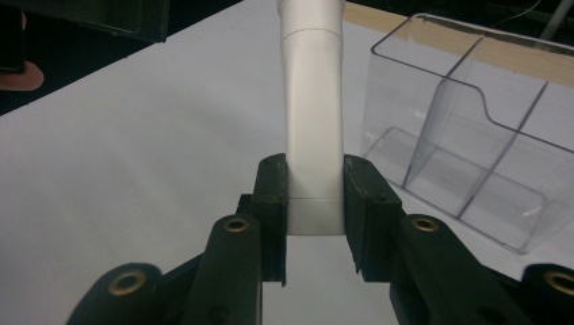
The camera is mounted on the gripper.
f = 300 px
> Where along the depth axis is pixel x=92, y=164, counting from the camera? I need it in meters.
I'd say 0.27 m.
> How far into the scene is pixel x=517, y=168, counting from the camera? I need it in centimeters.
About 15 cm from the camera.
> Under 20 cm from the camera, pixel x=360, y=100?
No.
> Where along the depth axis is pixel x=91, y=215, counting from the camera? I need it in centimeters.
I'd estimate 23 cm.
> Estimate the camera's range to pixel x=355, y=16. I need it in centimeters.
Maybe 46 cm.
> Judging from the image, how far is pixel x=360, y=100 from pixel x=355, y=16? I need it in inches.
9 in
